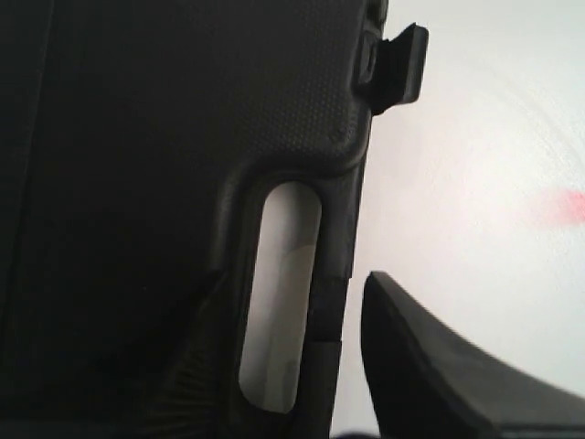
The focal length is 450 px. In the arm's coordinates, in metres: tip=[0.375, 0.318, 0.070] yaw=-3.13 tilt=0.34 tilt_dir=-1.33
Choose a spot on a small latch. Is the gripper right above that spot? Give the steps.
Small latch: pixel (393, 64)
Spot straight below the gripper: (304, 288)
Error right in the image ≈ 0.029 m
Error up in the image ≈ 0.081 m
Image right, in the arm's axes = (cos(yaw), sin(yaw)) = (cos(-3.13), sin(-3.13)) = (-1.000, -0.012)
Image up, in the arm's axes = (-sin(yaw), cos(yaw)) = (0.012, -1.000)
Move = error right × image right + error up × image up = 0.029 × (-1.000, -0.012) + 0.081 × (0.012, -1.000) = (-0.028, -0.081) m
Target = tip + move = (0.375, 0.318) + (-0.028, -0.081) = (0.347, 0.237) m
Length of the move = √((-0.028)² + (-0.081)²) = 0.086 m
Lined up (within 0.02 m)? 0.086 ≥ 0.02, so no
